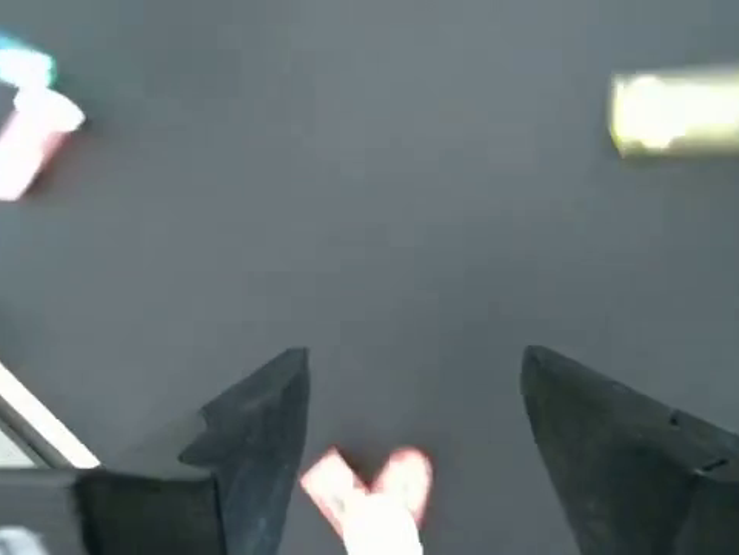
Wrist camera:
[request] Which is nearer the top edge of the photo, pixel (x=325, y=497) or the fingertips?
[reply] The fingertips.
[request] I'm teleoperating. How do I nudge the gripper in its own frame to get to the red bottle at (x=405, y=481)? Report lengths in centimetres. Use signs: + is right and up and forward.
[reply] [0.7, -10.9, 8.3]
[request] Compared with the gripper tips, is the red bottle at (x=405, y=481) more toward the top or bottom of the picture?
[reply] Bottom.
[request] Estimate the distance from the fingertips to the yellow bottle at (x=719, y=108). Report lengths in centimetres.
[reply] 16.2
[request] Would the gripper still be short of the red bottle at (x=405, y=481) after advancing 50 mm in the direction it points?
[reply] Yes.
